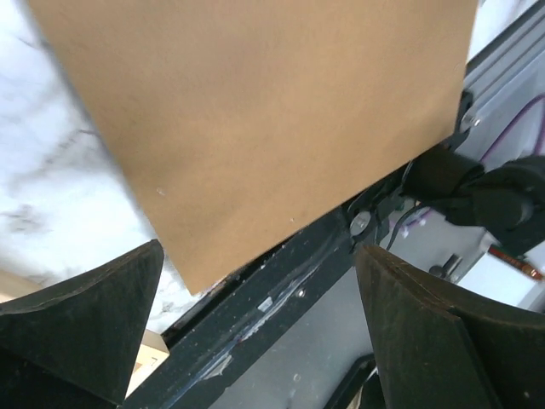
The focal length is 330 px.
<question>How far forward must the end effector still travel before its fingertips draw even with the paper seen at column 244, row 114?
(A) 0.09 m
(B) 0.18 m</question>
<answer>A</answer>
<question>Should you shift left or right to be lined up with the paper?
(A) left
(B) right</question>
<answer>A</answer>
